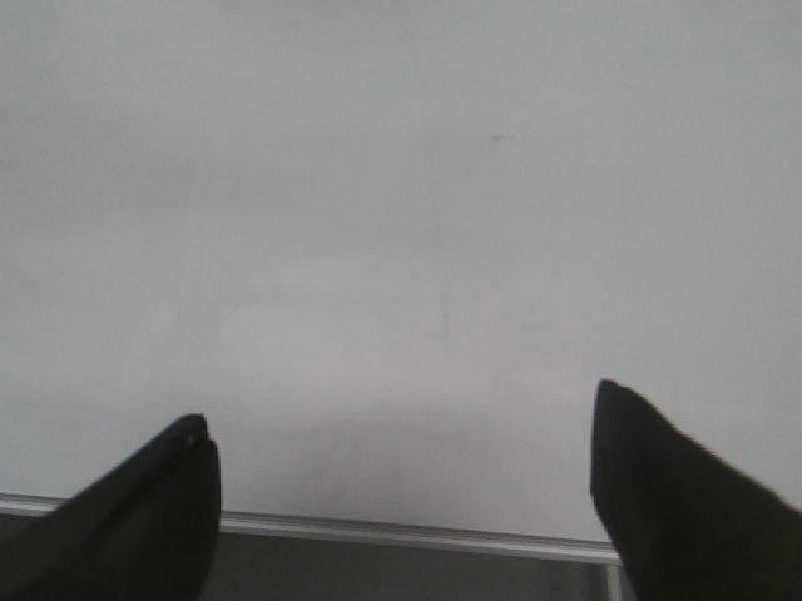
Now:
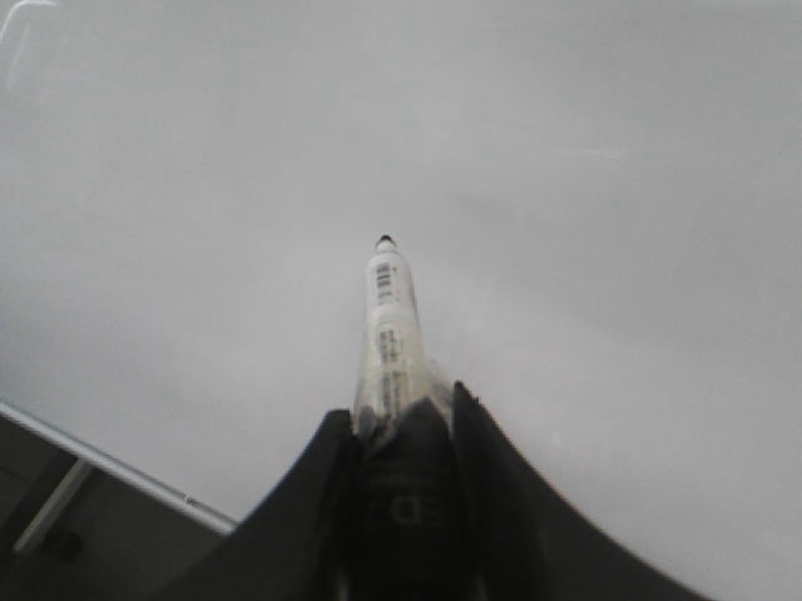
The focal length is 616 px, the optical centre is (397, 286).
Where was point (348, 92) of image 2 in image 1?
out of view
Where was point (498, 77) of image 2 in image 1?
out of view
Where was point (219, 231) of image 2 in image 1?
out of view
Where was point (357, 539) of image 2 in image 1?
on the gripper
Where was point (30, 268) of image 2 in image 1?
out of view
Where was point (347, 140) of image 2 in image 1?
out of view
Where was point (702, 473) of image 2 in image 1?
[330, 278]
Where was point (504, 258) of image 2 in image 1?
[110, 123]
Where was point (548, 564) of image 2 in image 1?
on the gripper
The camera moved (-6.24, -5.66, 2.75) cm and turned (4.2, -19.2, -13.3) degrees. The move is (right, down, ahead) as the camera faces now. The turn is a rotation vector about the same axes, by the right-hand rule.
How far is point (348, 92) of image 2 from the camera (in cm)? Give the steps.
In image 1: out of view, so can't triangulate
Depth ≈ 34.0 cm
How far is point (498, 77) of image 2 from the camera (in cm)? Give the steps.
In image 1: out of view, so can't triangulate
Depth ≈ 30.1 cm
